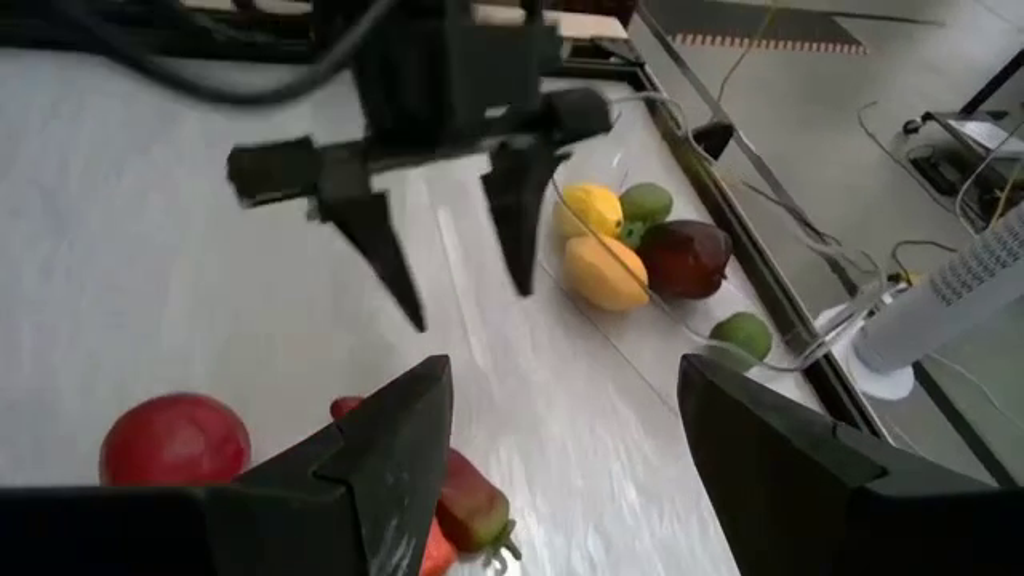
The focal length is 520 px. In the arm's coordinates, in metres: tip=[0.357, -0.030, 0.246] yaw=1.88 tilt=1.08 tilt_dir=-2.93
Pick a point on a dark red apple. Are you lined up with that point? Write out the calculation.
Dark red apple: pixel (684, 250)
Going straight down, the gripper lands: below the image
Gap right in the image ~ 0.164 m
Gap up in the image ~ 0.252 m
Image right, in the arm's axes = (cos(yaw), sin(yaw)) = (cos(1.88), sin(1.88)) = (-0.304, 0.953)
Image up, in the arm's axes = (-sin(yaw), cos(yaw)) = (-0.953, -0.304)
Move = gap right * image right + gap up * image up = 0.164 * (-0.304, 0.953) + 0.252 * (-0.953, -0.304) = (-0.290, 0.080) m
Goal = tip + move = (0.357, -0.030) + (-0.290, 0.080) = (0.067, 0.050) m
Length of the move = sqrt((-0.290)**2 + 0.080**2) = 0.301 m
Lined up (within 0.02 m)? 0.301 >= 0.02, so no
